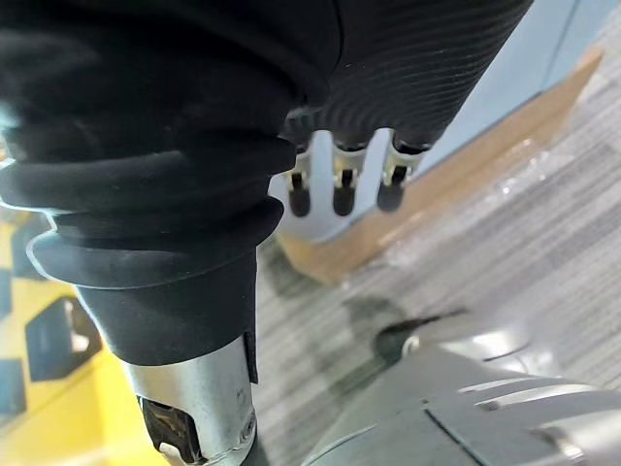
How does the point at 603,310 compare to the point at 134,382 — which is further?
the point at 603,310

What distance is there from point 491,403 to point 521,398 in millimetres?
11

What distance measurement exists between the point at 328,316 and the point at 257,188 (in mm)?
559

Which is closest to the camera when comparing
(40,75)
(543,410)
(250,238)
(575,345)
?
(40,75)

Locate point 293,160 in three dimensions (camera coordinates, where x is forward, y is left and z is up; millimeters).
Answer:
(70, 2, 20)

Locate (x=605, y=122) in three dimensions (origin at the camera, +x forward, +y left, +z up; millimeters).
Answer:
(531, -561, 227)

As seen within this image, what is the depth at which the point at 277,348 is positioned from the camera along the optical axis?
2.014 ft

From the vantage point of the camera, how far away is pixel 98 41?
3.7cm

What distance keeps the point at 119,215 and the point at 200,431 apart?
2.49 inches

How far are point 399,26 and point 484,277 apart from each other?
1.890 feet

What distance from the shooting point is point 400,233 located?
596 mm

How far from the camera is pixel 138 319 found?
66mm

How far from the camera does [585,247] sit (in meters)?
0.500

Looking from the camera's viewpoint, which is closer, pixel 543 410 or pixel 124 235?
pixel 124 235

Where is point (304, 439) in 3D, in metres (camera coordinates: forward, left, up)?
(0.556, -0.001, -0.368)

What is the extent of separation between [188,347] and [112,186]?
42 mm

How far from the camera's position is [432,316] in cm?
54.5

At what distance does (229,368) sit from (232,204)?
0.046 metres

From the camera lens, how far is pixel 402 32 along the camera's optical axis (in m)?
0.061

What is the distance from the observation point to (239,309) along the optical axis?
7.6cm

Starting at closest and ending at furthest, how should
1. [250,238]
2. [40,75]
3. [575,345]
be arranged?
[40,75] < [250,238] < [575,345]

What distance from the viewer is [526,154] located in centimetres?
56.0

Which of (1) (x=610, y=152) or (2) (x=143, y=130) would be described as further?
(1) (x=610, y=152)
